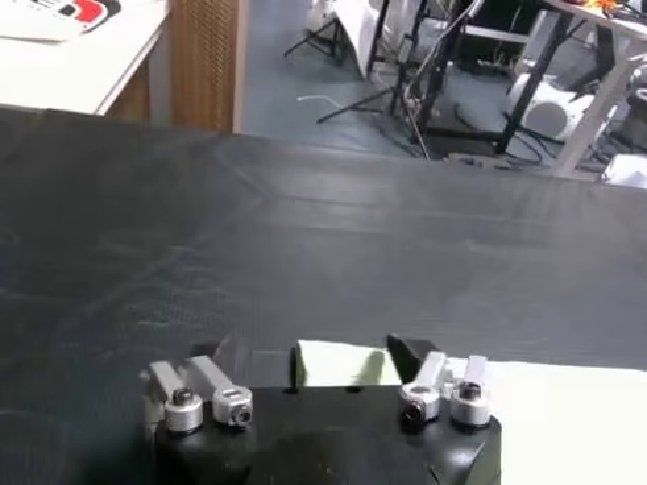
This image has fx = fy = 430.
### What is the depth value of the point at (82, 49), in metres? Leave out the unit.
0.483

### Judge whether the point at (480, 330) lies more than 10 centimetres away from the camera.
yep

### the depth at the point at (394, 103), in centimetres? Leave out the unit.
219.1

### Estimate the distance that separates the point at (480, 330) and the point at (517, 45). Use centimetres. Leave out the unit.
391.3

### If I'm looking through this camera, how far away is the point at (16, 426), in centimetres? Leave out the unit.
17.0

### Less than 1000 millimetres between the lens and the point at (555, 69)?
nope

